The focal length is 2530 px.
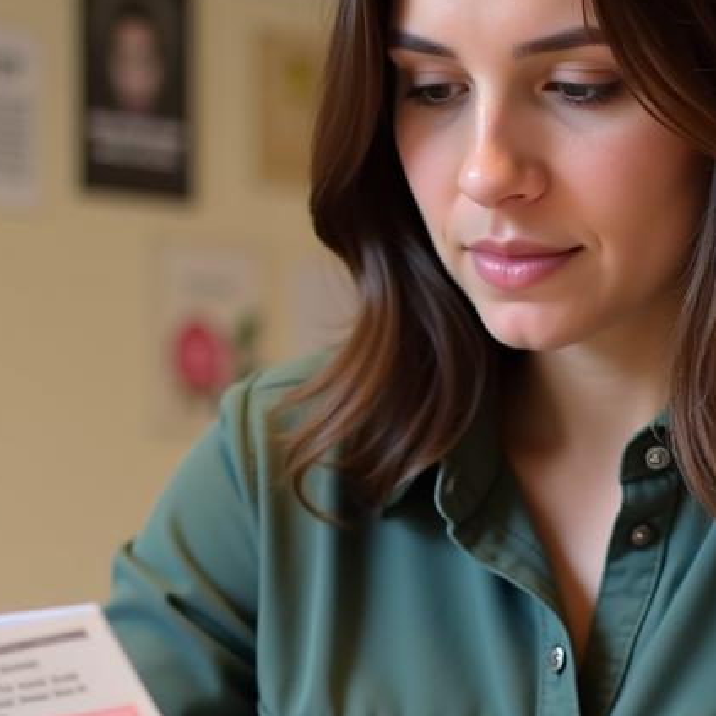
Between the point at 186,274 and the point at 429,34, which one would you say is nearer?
the point at 429,34

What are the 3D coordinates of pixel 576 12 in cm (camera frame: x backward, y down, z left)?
(-130, -18, -11)

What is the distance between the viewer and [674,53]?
1303mm

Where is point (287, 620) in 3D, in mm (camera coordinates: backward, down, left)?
(-1456, 151, 40)

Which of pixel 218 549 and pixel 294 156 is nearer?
pixel 218 549

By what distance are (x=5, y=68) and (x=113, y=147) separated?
0.19m

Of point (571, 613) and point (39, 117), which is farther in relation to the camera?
point (39, 117)

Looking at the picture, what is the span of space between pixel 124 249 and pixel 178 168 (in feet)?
0.48

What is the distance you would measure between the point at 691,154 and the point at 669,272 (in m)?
0.07

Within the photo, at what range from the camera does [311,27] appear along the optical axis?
11.7ft

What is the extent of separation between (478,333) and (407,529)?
0.41 feet

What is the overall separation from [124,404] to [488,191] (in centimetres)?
203

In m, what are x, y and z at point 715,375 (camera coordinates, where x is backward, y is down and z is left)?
(-1.36, 0.01, -0.19)

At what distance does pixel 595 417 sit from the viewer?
147 centimetres

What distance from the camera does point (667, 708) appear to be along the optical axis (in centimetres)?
133

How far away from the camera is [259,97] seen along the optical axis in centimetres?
349

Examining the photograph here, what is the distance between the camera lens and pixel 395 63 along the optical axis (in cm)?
141

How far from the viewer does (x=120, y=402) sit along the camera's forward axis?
3.29 meters

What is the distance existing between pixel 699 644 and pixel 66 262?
200 cm

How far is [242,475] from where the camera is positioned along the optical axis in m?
1.51

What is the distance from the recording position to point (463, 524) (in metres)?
1.44
